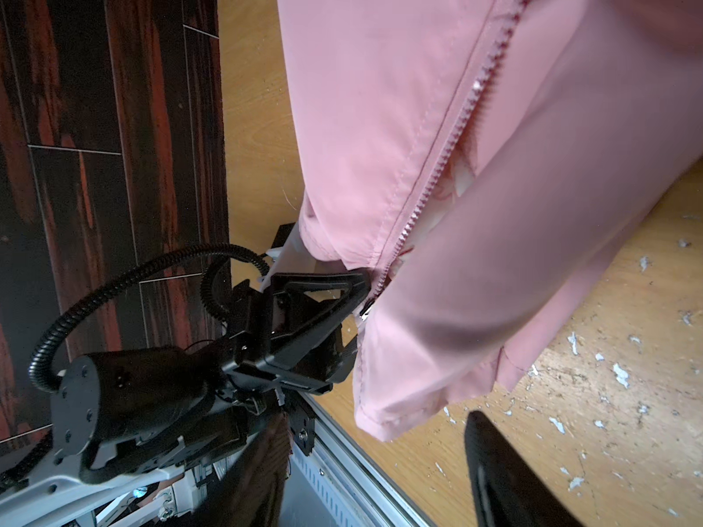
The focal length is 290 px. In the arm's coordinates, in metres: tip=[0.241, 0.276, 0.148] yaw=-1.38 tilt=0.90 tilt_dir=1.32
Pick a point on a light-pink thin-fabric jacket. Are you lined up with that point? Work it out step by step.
Light-pink thin-fabric jacket: at (383, 86)
Spot straight below the gripper: (519, 335)
Offset right in the image: about -0.023 m
Offset up in the image: about 0.111 m
Image right, in the arm's axes = (cos(yaw), sin(yaw)) = (cos(-1.38), sin(-1.38)) = (0.190, -0.982)
Image up, in the arm's axes = (-sin(yaw), cos(yaw)) = (0.982, 0.190)
Move = offset right * image right + offset up * image up = -0.023 * (0.190, -0.982) + 0.111 * (0.982, 0.190) = (0.105, 0.044) m
Goal = tip + move = (0.241, 0.276) + (0.105, 0.044) = (0.346, 0.320) m
Distance to move = sqrt(0.105^2 + 0.044^2) = 0.114 m
Lined up (within 0.02 m)? 0.114 >= 0.02, so no
